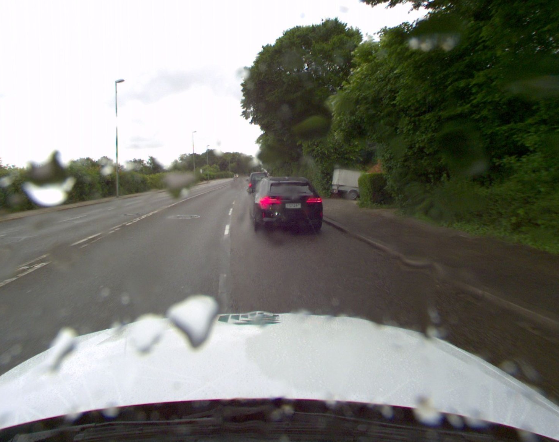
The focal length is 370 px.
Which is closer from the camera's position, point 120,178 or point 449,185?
point 449,185

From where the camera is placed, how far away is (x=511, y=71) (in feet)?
22.0

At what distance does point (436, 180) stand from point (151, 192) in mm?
33607

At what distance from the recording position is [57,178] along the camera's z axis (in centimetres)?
2348

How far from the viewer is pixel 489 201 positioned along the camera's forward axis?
7.94 metres

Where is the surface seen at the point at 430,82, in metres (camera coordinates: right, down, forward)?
(3.38, -3.13, 8.45)

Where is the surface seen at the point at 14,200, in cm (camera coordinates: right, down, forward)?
(-1446, -105, 1884)

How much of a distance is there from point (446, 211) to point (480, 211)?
1.02m

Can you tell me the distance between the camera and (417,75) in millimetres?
9087

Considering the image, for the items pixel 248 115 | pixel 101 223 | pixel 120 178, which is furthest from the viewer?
pixel 120 178

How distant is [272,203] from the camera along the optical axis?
9.30 meters

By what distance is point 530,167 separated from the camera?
707 centimetres

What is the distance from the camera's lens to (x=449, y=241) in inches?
306

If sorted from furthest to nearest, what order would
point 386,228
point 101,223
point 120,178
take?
point 120,178 → point 101,223 → point 386,228

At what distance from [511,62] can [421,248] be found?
12.5 feet

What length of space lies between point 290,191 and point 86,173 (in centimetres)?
2370

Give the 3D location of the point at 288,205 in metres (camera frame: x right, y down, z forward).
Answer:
(0.18, -0.41, 9.34)

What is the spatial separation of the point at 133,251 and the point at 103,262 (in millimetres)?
993

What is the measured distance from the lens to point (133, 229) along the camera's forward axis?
34.7 feet

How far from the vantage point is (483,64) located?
743 centimetres

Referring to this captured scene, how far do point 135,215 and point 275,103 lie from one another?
59.8ft

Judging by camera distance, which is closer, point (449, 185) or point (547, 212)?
point (547, 212)
